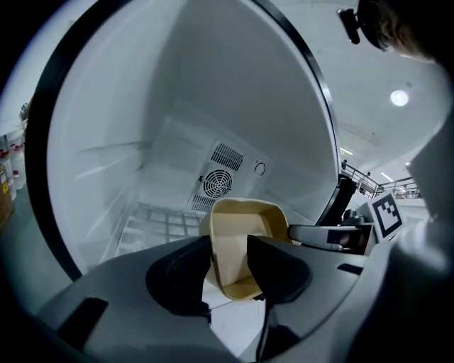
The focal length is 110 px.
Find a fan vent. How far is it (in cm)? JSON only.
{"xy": [218, 181], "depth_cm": 27.3}
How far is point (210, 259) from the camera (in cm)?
9.2
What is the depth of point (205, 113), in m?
0.20
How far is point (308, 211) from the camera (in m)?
0.24
